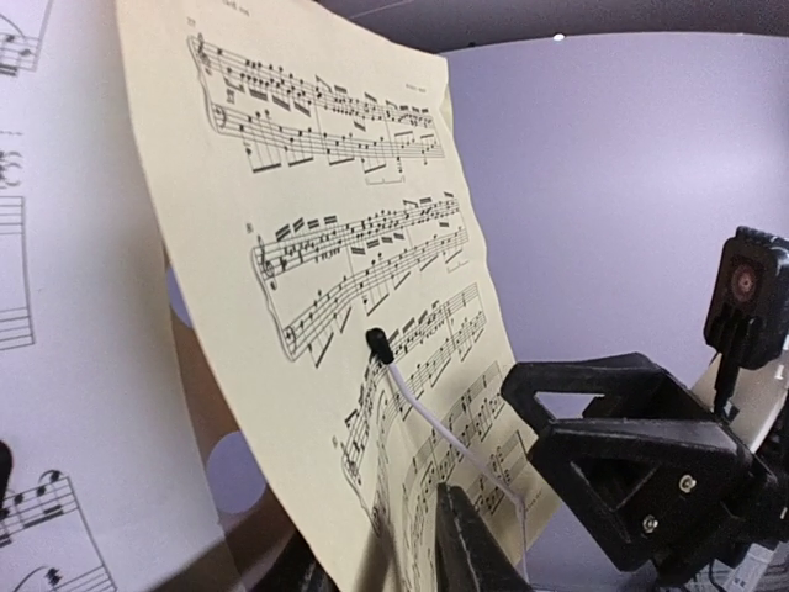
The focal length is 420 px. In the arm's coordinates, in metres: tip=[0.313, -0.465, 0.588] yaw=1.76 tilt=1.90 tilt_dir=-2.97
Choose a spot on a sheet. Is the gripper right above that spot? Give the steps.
Sheet: pixel (107, 511)
Going straight down, the gripper lands at: (395, 549)
Error right in the picture: about -0.051 m
Error up in the picture: about -0.035 m, ignoring height (the point only appears above the landing spot because of the viewpoint)
Picture right, in the arm's axes = (cos(yaw), sin(yaw)) = (cos(1.76), sin(1.76)) = (-0.188, 0.982)
Picture up, in the arm's axes = (-sin(yaw), cos(yaw)) = (-0.982, -0.188)
Move = error right * picture right + error up * picture up = -0.051 * (-0.188, 0.982) + (-0.035) * (-0.982, -0.188) = (0.044, -0.044) m
Target = tip + move = (0.313, -0.465) + (0.044, -0.044) = (0.357, -0.509) m
Length of the move = sqrt(0.044^2 + (-0.044)^2) = 0.062 m
Lined up (within 0.02 m)? 0.062 >= 0.02, so no
